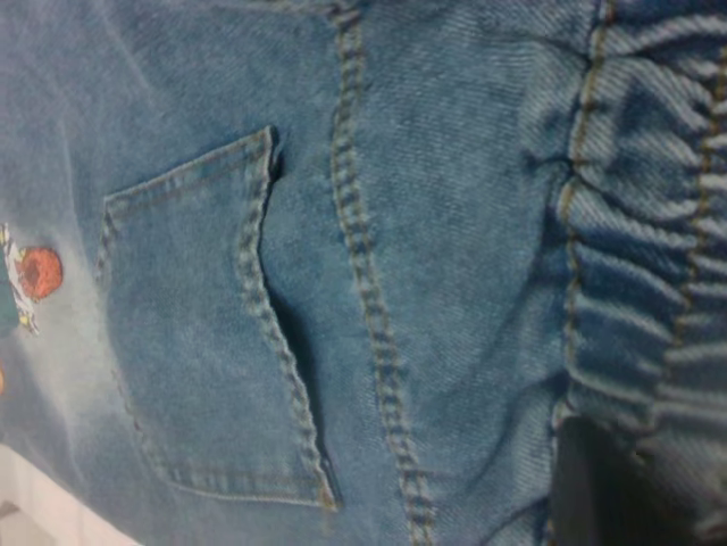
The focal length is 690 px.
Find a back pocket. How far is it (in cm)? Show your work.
Position in the image: (218, 404)
Edges: (178, 167), (233, 498)
Apparent span = sqrt((233 - 178)^2 + (498 - 167)^2) = 336 px
Real span: about 11.1 cm
Depth = focal length * real span / apparent span = 690 * 11.1 / 336 = 22.8 cm
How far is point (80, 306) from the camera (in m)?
0.301
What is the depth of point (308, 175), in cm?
16.6
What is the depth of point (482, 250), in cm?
13.4
